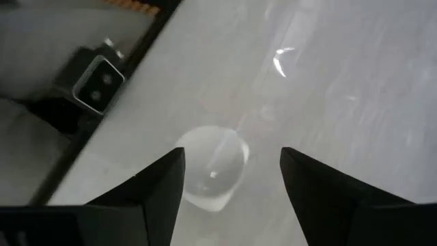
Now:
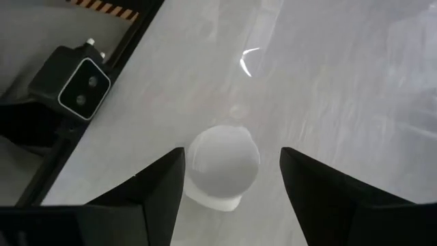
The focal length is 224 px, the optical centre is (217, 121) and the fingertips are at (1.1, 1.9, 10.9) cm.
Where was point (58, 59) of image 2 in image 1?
[78, 59]
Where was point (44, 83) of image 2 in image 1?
[67, 80]
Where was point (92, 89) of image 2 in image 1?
[107, 86]
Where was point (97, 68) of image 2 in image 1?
[112, 67]
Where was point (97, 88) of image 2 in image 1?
[111, 85]
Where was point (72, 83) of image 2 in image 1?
[88, 81]
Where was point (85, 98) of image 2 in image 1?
[100, 94]
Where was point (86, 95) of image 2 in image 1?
[101, 91]
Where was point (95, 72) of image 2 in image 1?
[111, 71]
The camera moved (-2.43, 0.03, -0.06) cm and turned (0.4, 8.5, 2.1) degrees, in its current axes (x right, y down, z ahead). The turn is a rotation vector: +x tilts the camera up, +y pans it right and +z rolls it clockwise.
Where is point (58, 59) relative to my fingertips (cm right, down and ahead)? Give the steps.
In image 1: (78, 59)
Lens distortion: small
Without the rotation = (78, 59) rotated by (-0.4, -8.5, -2.1) degrees = (25, 60)
Disparity in x = 25 - 58 = -33 px
Pixels from centre = 25 - 217 = -192 px
Depth = (focal length · move right - pixels from centre · move ahead) / disparity = (224 · (-2.43) - (-192) · (-0.06)) / (-33) = (-544.32 - 11.52) / (-33) = -555.84 / (-33) = 16.8 cm
Right of the camera ≈ -12.1 cm
Down from the camera ≈ -4.8 cm
From the fingertips = (right, down, depth) - fingertips = (-12.1, -4.8, 16.8) - (1.1, 1.9, 10.9) = (-13.2, -6.7, 5.9) cm
Between the fingers? no
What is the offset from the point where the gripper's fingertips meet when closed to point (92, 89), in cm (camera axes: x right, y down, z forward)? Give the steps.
In image 1: (107, 86)
Lens distortion: small
Without the rotation = (107, 86) rotated by (-0.4, -8.5, -2.1) degrees = (61, 90)
Disparity in x = 61 - 92 = -31 px
Pixels from centre = 61 - 217 = -156 px
Depth = (focal length · move right - pixels from centre · move ahead) / disparity = (224 · (-2.43) - (-156) · (-0.06)) / (-31) = (-544.32 - 9.36) / (-31) = -553.68 / (-31) = 17.9 cm
Right of the camera = (x - centre x) · depth / focal length = (92 - 217) · 17.9 / 224 = -10.0 cm
Down from the camera = (y - centre y) · depth / focal length = (89 - 121) · 17.9 / 224 = -2.6 cm
From the fingertips = (right, down, depth) - fingertips = (-10.0, -2.6, 17.9) - (1.1, 1.9, 10.9) = (-11.1, -4.5, 7.0) cm
Between the fingers? no
